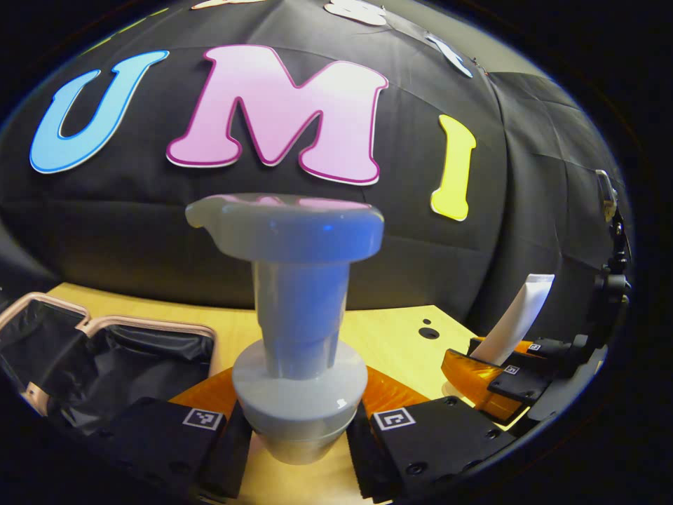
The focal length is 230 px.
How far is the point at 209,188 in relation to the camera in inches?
11.75

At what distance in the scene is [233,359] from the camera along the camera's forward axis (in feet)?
1.015

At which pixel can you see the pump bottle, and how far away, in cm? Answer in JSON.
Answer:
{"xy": [294, 315], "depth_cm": 5.6}

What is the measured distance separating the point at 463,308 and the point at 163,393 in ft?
2.892

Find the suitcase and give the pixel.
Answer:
(104,358)

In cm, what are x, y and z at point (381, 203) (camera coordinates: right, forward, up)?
(8.9, 42.4, 10.7)

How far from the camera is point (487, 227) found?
23.62 inches

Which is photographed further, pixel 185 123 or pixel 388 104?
pixel 388 104

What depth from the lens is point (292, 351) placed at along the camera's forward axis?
2.45 inches

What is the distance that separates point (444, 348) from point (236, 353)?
1.432 ft

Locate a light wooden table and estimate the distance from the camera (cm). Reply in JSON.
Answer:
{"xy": [392, 336], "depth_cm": 46.6}

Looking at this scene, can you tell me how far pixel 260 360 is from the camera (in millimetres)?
78

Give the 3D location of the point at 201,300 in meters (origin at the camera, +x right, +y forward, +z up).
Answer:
(-0.287, 0.417, -0.118)

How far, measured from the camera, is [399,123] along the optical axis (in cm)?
37.4

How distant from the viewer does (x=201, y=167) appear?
0.276m

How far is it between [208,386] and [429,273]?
58.5 cm

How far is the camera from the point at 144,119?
19.4 cm

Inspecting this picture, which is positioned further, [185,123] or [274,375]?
[185,123]

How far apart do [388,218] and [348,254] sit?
1.357 feet
